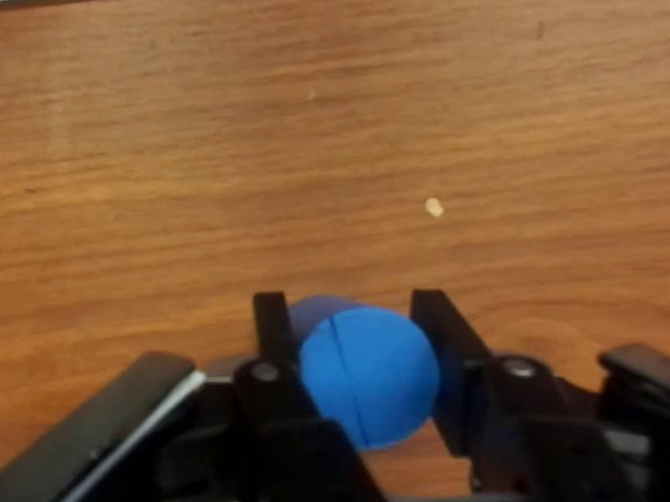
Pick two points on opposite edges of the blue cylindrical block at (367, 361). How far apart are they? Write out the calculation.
Physical size: about 3.0 cm
Endpoints: (355, 301), (385, 447)
Size in the image = sqrt((385 - 355)^2 + (447 - 301)^2) = 149 px
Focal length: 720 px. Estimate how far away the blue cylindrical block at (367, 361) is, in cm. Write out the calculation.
Distance from the camera = focal length * physical size / size in the image = 720 * 3.0 / 149 = 14.5 cm
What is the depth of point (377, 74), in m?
0.217
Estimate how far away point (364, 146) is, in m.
0.219
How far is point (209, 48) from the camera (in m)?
0.218
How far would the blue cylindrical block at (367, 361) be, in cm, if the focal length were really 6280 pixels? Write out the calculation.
Distance from the camera = focal length * physical size / size in the image = 6280 * 3.0 / 149 = 126.4 cm
